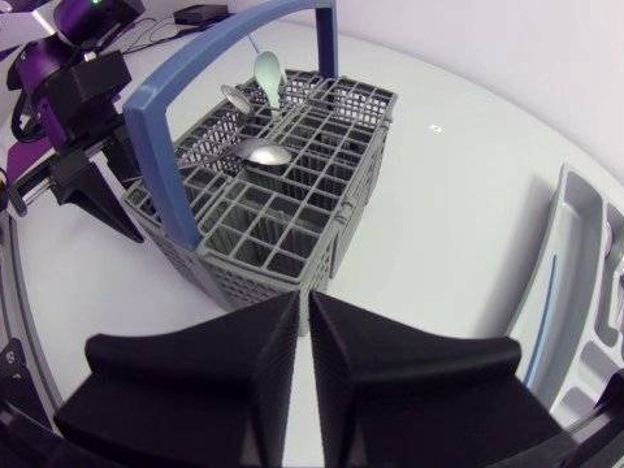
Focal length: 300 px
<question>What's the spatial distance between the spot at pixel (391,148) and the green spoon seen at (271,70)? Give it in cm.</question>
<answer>I get 20.6 cm.</answer>
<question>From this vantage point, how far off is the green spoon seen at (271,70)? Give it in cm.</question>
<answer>It's 25.0 cm away.</answer>
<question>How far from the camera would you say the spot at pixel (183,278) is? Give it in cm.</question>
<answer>27.7 cm or so.</answer>
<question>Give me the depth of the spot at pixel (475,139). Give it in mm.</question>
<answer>Close to 406 mm.</answer>
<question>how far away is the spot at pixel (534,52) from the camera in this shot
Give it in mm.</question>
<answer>Close to 385 mm.</answer>
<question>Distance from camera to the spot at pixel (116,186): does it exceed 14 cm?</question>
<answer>yep</answer>
